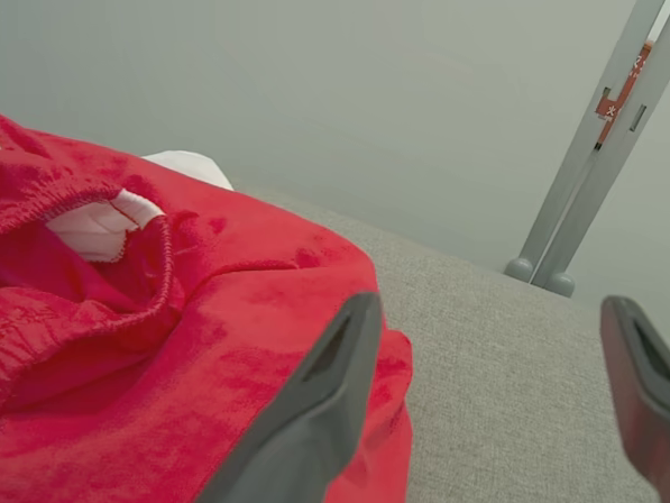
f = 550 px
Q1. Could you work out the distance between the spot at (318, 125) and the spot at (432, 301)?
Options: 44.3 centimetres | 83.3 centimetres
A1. 44.3 centimetres

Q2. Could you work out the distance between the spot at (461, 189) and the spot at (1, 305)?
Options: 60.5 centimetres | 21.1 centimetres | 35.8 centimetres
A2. 60.5 centimetres

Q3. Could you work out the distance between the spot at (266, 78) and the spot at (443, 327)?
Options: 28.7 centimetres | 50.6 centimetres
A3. 50.6 centimetres

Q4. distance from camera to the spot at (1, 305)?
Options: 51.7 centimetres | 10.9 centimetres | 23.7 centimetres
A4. 23.7 centimetres

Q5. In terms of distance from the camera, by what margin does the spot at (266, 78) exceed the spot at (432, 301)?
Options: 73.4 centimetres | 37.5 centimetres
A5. 37.5 centimetres

